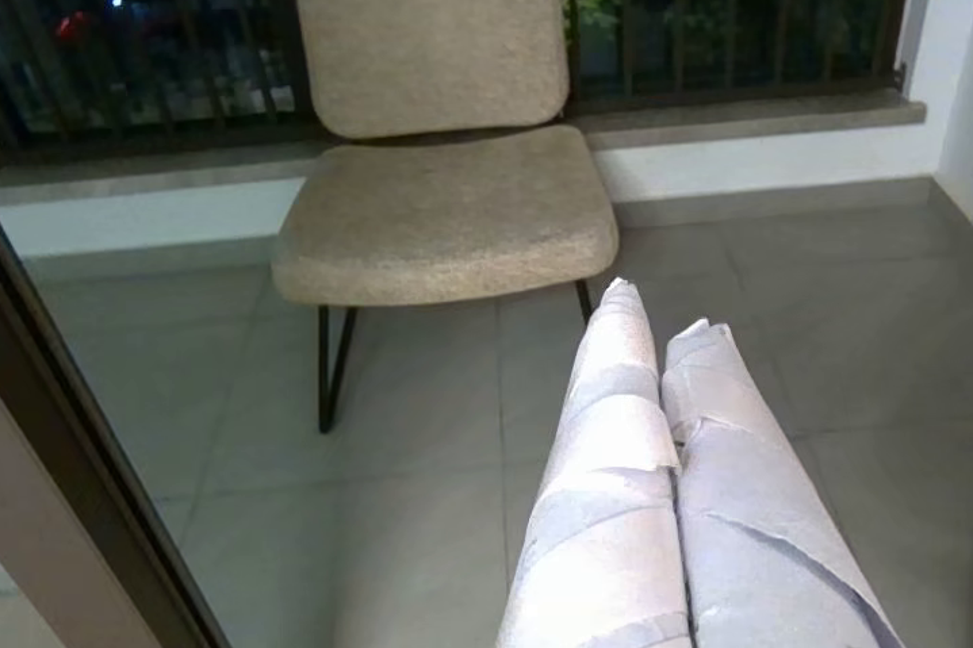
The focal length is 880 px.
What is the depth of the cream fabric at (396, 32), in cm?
176.0
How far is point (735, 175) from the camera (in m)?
2.240
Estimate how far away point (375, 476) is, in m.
1.694
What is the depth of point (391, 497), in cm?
165.2
